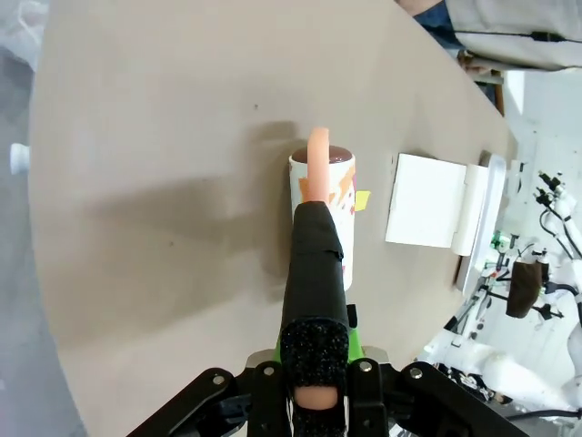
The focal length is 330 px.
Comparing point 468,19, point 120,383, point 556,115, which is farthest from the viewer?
point 556,115

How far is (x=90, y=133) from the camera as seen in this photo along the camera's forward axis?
0.131 m

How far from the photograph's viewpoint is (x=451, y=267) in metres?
0.657

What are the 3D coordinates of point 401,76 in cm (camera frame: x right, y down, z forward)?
(11.8, -15.6, 31.6)

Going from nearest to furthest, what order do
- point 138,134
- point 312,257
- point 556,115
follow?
point 312,257, point 138,134, point 556,115

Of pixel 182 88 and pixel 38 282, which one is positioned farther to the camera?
pixel 182 88

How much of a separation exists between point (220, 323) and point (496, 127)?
2.878 ft

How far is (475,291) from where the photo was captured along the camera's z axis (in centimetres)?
211.6

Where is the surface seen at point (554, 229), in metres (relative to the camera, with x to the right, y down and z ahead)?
(2.159, 0.052, 2.097)

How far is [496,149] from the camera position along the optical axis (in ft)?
2.608

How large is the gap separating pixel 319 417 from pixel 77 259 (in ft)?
0.439

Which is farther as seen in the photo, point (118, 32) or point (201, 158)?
point (201, 158)

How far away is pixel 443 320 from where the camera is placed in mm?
754

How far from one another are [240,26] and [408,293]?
1.452 feet

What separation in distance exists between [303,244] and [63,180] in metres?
0.114

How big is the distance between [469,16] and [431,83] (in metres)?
0.217

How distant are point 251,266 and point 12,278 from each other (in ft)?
0.509

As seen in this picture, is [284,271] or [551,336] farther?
[551,336]

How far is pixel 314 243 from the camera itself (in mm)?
125

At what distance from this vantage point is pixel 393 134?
0.329m

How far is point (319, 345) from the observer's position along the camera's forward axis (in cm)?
9.0

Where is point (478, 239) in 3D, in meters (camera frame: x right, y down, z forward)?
(0.546, 0.047, 0.853)

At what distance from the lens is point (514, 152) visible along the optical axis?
2292mm
